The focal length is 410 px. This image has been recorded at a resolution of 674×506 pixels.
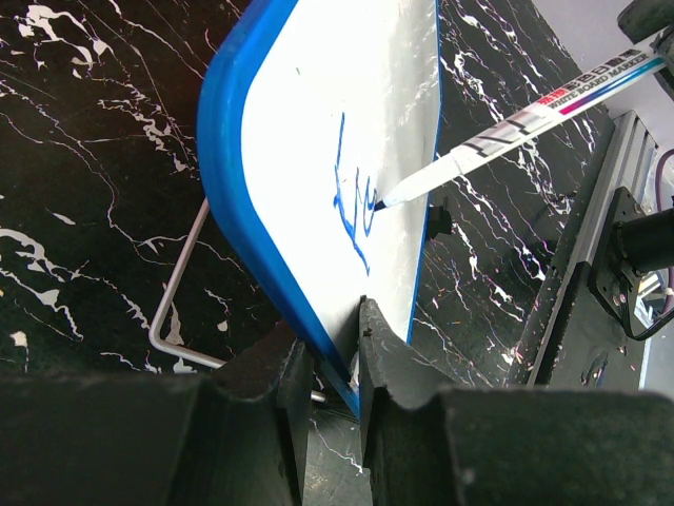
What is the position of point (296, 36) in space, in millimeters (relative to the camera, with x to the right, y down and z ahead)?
(-9, -48, 90)

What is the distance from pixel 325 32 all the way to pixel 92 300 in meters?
0.167

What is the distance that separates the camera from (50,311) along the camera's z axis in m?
0.187

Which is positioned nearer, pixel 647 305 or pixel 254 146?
pixel 254 146

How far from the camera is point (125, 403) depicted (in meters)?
0.034

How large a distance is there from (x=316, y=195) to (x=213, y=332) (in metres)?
0.144

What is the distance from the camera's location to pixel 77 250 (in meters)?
0.199

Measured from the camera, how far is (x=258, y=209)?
7.9 cm

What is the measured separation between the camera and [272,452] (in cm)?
6.6

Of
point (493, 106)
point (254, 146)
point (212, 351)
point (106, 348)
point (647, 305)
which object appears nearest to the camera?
point (254, 146)

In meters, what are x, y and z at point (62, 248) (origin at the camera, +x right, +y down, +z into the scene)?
(-0.133, -0.004, 0.196)

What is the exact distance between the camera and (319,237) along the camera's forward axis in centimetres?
10.7

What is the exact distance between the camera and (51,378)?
3.5 centimetres

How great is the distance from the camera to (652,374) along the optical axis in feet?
1.493

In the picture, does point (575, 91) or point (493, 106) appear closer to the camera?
point (575, 91)

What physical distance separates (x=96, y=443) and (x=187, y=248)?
0.677 feet

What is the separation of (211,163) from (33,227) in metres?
0.173

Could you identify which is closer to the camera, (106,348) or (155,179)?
(106,348)

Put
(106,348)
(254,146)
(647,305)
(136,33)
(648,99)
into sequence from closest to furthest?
(254,146)
(106,348)
(136,33)
(647,305)
(648,99)

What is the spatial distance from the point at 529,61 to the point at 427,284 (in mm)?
378

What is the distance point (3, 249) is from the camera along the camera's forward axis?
18.4 cm

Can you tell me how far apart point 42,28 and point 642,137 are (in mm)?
774

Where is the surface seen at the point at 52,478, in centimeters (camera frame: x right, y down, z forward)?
(-2.1, 1.6, 3.0)
